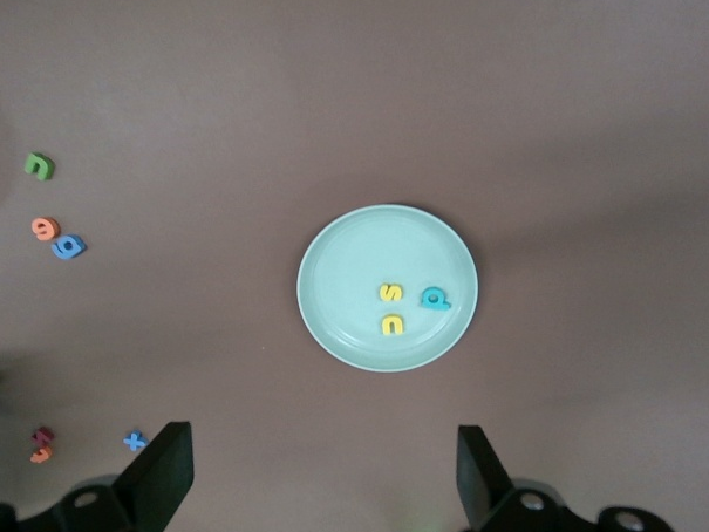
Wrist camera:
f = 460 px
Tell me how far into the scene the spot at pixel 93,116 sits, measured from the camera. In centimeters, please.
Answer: Approximately 48.1cm.
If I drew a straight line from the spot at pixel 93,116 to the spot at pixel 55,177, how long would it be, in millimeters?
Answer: My estimate is 86mm.
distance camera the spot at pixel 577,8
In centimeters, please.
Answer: About 41.7cm.
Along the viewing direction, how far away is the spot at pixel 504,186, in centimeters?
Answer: Estimated at 47.5cm.
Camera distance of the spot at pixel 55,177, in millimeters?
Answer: It's 507mm away.
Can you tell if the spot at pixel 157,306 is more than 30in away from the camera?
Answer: No
